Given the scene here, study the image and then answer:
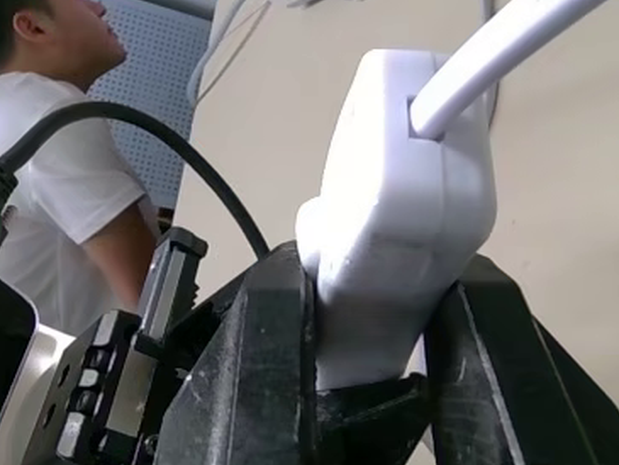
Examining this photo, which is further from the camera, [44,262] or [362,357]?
[44,262]

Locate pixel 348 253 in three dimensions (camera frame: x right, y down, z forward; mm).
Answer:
(4, 2, 73)

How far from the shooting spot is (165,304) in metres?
0.176

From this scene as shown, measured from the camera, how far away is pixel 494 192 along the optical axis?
0.071 m

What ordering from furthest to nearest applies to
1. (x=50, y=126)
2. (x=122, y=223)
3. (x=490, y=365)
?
(x=122, y=223) → (x=50, y=126) → (x=490, y=365)

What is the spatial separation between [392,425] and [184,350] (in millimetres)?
84

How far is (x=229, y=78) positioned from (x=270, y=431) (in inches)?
23.98

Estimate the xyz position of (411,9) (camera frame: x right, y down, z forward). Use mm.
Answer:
(52, -114, 340)

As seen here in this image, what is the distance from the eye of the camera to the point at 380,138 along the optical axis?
2.79 inches

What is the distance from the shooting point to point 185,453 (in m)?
0.063

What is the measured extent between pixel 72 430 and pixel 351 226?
11.0 centimetres

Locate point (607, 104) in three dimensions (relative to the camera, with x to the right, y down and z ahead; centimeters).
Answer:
(9.6, -4.1, 21.5)

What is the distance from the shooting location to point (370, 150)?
7.1 cm

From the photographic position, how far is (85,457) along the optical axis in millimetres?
151

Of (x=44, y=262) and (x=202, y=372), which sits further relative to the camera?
(x=44, y=262)

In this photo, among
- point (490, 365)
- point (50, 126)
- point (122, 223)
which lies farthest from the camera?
point (122, 223)

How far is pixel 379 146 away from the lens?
0.070m

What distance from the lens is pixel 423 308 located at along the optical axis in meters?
0.080

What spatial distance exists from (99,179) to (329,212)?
860 mm

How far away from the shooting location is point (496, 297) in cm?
7.6

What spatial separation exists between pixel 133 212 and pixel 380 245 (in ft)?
2.878

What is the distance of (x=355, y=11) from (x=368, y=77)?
0.345 m

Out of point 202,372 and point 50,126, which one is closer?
point 202,372
